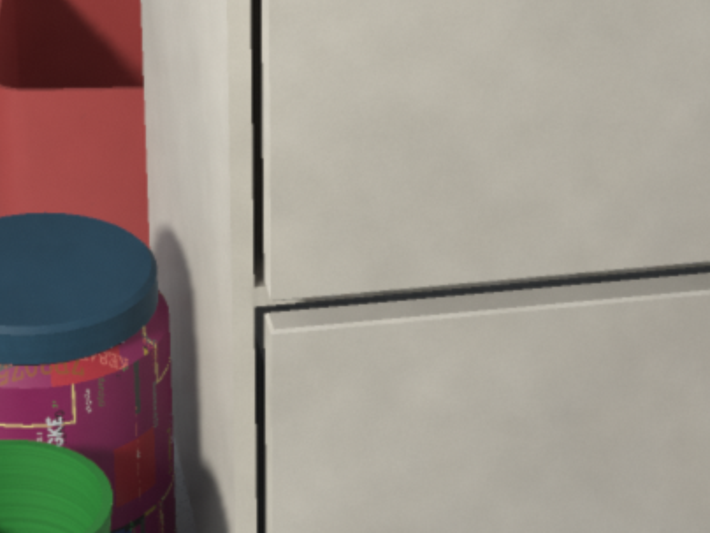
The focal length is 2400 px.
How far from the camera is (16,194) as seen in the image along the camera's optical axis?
103.6 centimetres

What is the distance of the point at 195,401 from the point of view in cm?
84.4

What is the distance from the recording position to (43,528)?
0.762 metres

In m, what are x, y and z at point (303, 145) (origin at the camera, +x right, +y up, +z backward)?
(-0.015, 0.035, -0.686)

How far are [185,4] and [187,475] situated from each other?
0.675 feet

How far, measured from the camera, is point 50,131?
40.18 inches

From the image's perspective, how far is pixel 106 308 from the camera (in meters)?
0.780

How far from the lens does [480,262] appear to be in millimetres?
717

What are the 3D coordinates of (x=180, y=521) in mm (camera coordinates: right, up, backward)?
(-64, -94, -884)

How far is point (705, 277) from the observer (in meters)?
0.746

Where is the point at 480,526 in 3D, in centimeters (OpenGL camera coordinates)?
(4.0, -8.2, -76.5)

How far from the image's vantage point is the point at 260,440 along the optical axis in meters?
0.774

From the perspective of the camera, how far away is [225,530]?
31.02 inches
